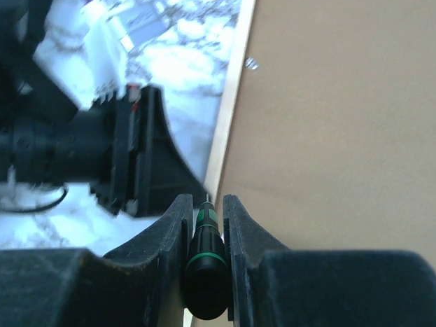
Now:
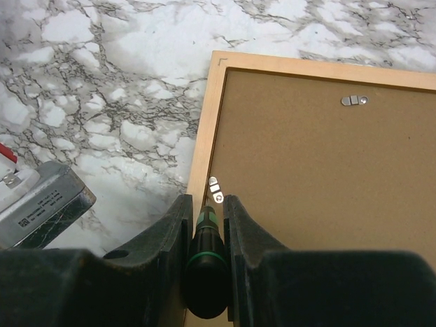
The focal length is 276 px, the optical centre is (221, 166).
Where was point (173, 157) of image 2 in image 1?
[218, 42]
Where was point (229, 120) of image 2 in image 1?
[264, 8]
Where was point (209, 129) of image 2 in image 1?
[247, 13]
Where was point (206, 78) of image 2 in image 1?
out of view
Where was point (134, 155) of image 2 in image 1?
[187, 44]
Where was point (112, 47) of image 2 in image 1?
out of view
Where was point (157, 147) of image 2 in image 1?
[205, 36]
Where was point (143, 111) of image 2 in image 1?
[195, 11]
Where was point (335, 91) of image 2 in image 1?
out of view
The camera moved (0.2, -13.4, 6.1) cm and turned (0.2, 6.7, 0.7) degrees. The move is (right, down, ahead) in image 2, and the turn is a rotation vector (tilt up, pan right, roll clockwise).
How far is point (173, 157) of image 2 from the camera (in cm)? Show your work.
Same point in image 1: (218, 42)
Lens distortion: small
Without the rotation = (218, 42) rotated by (-0.2, -6.7, -0.7) degrees = (184, 42)
Parallax in y = 42 - 157 = -115 px
Pixels from centre = 42 - 166 = -124 px
Depth = (focal length * move down - pixels from centre * move ahead) / parallax = (276 * (-13.4) - (-124) * 6.1) / (-115) = (-3698.4 - (-756.4)) / (-115) = -2942 / (-115) = 25.6 cm
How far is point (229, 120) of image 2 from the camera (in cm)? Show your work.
Same point in image 1: (264, 8)
Lens distortion: small
Without the rotation = (264, 8) rotated by (-0.2, -6.7, -0.7) degrees = (229, 11)
Parallax in y = 11 - 120 = -109 px
Pixels from centre = 11 - 166 = -155 px
Depth = (focal length * move down - pixels from centre * move ahead) / parallax = (276 * (-13.4) - (-155) * 6.1) / (-109) = (-3698.4 - (-945.5)) / (-109) = -2752.9 / (-109) = 25.3 cm
